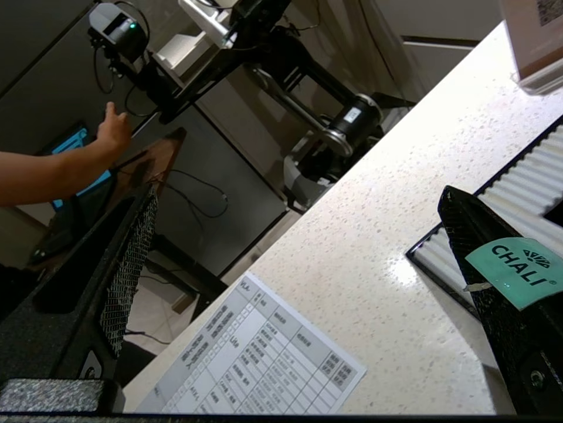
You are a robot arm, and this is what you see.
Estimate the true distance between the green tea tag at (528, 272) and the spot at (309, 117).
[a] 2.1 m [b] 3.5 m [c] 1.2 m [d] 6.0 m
c
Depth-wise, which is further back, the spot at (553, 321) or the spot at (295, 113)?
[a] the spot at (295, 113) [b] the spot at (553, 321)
a
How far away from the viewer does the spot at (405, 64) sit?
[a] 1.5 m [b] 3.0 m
a
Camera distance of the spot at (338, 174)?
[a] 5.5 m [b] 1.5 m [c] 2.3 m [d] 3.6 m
b
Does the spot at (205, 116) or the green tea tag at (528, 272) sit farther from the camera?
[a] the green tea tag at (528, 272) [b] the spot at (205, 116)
b
